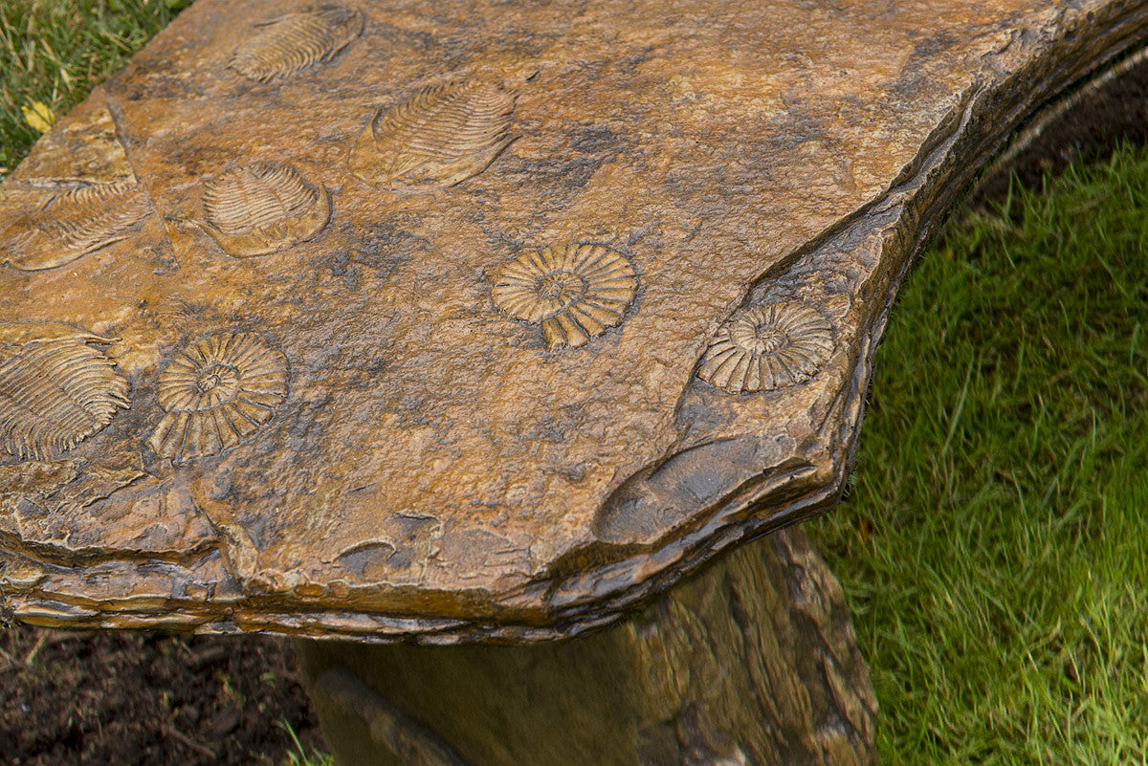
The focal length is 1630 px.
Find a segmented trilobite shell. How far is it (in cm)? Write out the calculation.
Position in the image: (434, 137)
Endpoints: (350, 168), (513, 108)
Size in the image = sqrt((513 - 350)^2 + (168 - 108)^2) = 174 px
Actual size: about 8.4 cm
Distance = focal length * actual size / size in the image = 1630 * 8.4 / 174 = 78.7 cm
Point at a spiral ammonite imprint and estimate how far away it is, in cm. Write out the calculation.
Position in the image: (567, 292)
Endpoints: (490, 293), (636, 289)
Size in the image = sqrt((636 - 490)^2 + (293 - 289)^2) = 146 px
Actual size: about 6.2 cm
Distance = focal length * actual size / size in the image = 1630 * 6.2 / 146 = 69.2 cm
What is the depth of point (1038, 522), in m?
0.95
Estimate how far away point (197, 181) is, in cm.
79.4
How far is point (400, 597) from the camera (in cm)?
61.8
